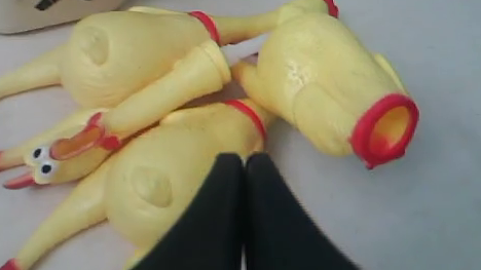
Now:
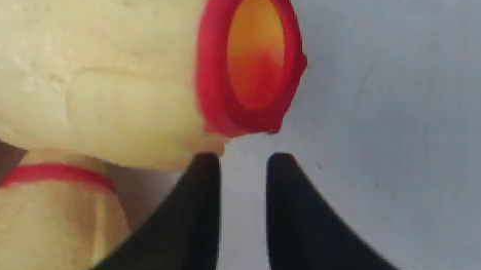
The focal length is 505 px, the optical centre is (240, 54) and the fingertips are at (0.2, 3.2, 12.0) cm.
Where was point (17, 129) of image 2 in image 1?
[264, 85]
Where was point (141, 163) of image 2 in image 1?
[308, 133]
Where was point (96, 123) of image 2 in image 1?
[305, 105]
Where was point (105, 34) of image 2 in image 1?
[335, 77]
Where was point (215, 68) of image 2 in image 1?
[370, 122]
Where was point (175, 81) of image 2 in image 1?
[352, 113]
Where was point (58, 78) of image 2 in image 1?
[303, 79]
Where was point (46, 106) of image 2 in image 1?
[289, 86]
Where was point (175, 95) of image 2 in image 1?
[347, 119]
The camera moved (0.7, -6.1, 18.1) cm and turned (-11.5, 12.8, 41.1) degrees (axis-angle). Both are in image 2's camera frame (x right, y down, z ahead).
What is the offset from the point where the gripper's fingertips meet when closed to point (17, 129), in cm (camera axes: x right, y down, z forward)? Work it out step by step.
In image 1: (264, 85)
Lens distortion: small
Without the rotation = (264, 85) rotated by (11.5, -12.8, -41.1) degrees = (139, 7)
Shift in x = 139 − 17 = 122 px
Pixels from centre = 139 − 240 = -101 px
Depth = (focal length × move right − pixels from centre × move ahead) / shift = (505 × 0.7 − (-101) × 18.1) / 122 = (353.5 − (-1828.1)) / 122 = 2181.6 / 122 = 17.9 cm
Right of the camera = (x − centre x) × depth / focal length = (17 − 240) × 17.9 / 505 = -7.9 cm
Down from the camera = (y − centre y) × depth / focal length = (129 − 54) × 17.9 / 505 = 2.7 cm
From the fingertips = (right, down, depth) − fingertips = (-7.9, 2.7, 17.9) − (0.2, 3.2, 12.0) = (-8.1, -0.5, 5.9) cm
Is that point where the fingertips would close? no
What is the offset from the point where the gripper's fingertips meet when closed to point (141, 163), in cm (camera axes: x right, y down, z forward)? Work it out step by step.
In image 1: (308, 133)
Lens distortion: small
Without the rotation = (308, 133) rotated by (11.5, -12.8, -41.1) degrees = (203, 14)
Shift in y = 14 − 163 = -149 px
Pixels from centre = 14 − 54 = -40 px
Depth = (focal length × move down − pixels from centre × move ahead) / shift = (505 × (-6.1) − (-40) × 18.1) / (-149) = (-3080.5 − (-724)) / (-149) = -2356.5 / (-149) = 15.8 cm
Right of the camera = (x − centre x) × depth / focal length = (141 − 240) × 15.8 / 505 = -3.1 cm
Down from the camera = (y − centre y) × depth / focal length = (163 − 54) × 15.8 / 505 = 3.4 cm
From the fingertips = (right, down, depth) − fingertips = (-3.1, 3.4, 15.8) − (0.2, 3.2, 12.0) = (-3.3, 0.2, 3.8) cm
Is that point where the fingertips would close? no
